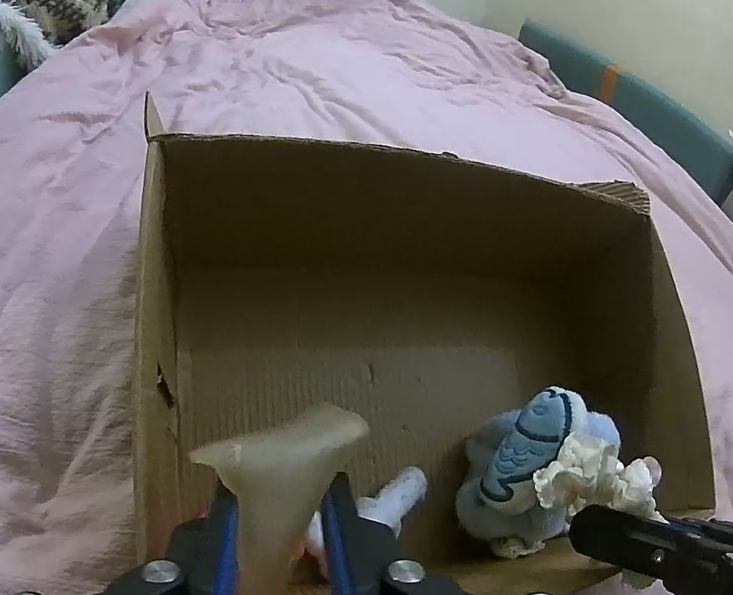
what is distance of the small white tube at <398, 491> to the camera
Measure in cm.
approx. 20.3 cm
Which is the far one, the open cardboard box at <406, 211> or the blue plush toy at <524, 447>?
the open cardboard box
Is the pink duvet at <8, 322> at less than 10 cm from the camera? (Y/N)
N
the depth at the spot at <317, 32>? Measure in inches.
approx. 43.5 in
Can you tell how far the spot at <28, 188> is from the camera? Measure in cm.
approx. 29.9 cm
